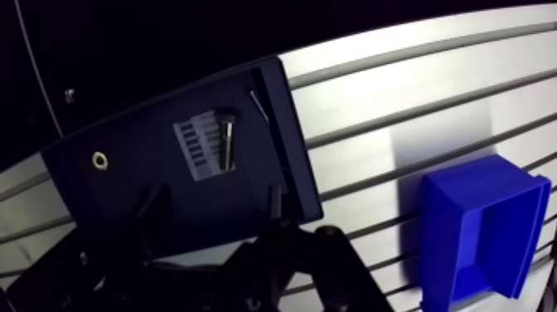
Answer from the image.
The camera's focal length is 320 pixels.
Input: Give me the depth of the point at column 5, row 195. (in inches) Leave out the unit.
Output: 10.5
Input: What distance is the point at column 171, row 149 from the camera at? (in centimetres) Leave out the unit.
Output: 24.3
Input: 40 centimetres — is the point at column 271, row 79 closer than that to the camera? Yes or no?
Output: Yes.
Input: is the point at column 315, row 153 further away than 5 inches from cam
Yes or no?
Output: Yes.
